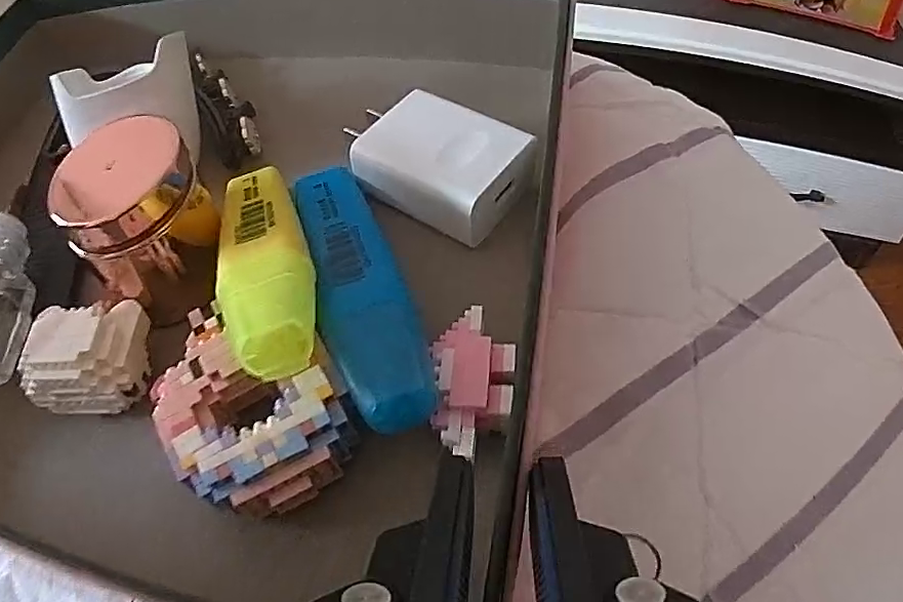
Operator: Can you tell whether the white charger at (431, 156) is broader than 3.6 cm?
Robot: Yes
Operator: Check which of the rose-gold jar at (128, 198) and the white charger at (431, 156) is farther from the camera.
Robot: The more distant is the white charger.
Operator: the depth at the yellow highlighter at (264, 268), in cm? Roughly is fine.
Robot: 15 cm from the camera.
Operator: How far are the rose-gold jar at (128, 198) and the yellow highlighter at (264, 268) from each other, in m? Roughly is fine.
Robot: I get 0.05 m.
